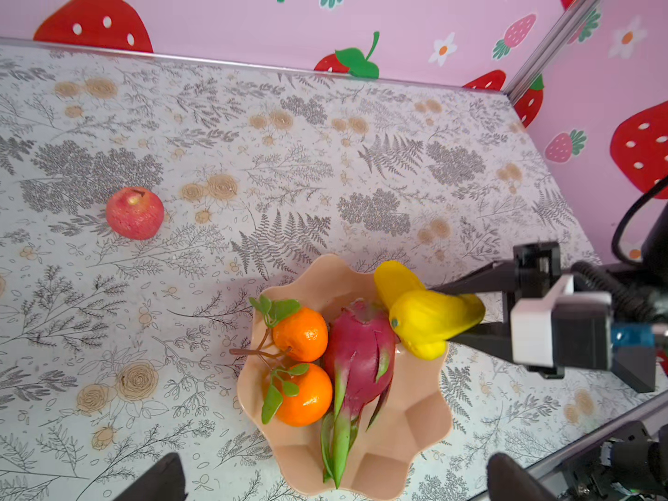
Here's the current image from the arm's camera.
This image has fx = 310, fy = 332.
Find the gripper-frame vertical offset from the pointing axis to the small red fruit at (133, 211). Answer in mm.
Up 3 millimeters.
Could you estimate how far the magenta dragon fruit at (359, 358) is from the fingertips of the gripper?
1: 129 millimeters
2: 405 millimeters
3: 228 millimeters
4: 718 millimeters
3
lateral offset of the small red fruit at (133, 211) from the gripper fingers?
1: left 228 millimeters
2: right 228 millimeters
1
How far in front of the end effector tip, along its axis, is the small red fruit at (133, 211)?
1: 441 millimeters
2: 189 millimeters
3: 124 millimeters
4: 289 millimeters
4
